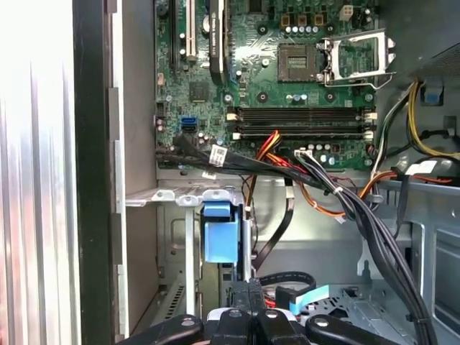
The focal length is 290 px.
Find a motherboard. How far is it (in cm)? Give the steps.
Pixel: (287, 72)
Edge pixels: (156, 84), (369, 84)
Size in pixels = 369 - 156 = 213 px
Actual size ~ 23.1 cm
Depth = focal length * actual size / size in pixels = 290 * 23.1 / 213 = 31.5 cm
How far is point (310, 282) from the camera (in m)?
0.202
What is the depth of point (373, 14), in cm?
31.3
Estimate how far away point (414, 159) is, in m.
0.324
